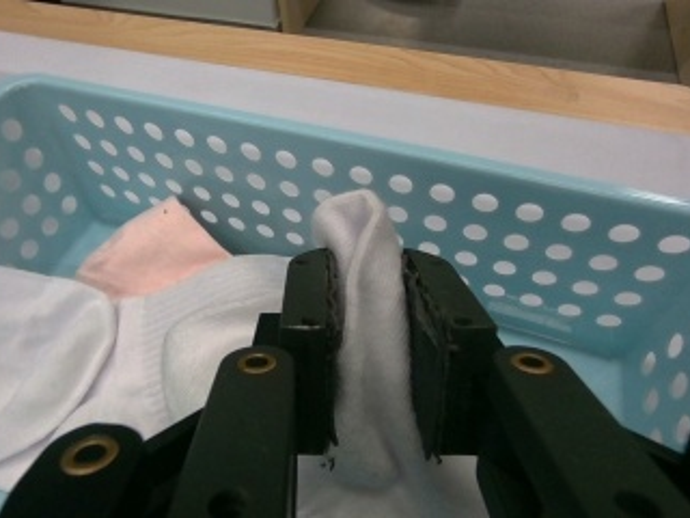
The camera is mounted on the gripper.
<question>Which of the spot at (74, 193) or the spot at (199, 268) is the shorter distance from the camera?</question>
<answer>the spot at (199, 268)</answer>
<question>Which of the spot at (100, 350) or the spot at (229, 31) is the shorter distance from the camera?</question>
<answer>the spot at (100, 350)</answer>
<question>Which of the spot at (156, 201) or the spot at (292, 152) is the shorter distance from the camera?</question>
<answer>the spot at (292, 152)</answer>
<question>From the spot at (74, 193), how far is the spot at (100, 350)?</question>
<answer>9.2 cm</answer>
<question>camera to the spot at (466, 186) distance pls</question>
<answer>16.2 cm</answer>
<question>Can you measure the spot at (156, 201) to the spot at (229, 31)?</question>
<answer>24.1 cm</answer>
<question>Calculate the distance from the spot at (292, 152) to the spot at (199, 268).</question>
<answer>6.6 cm</answer>
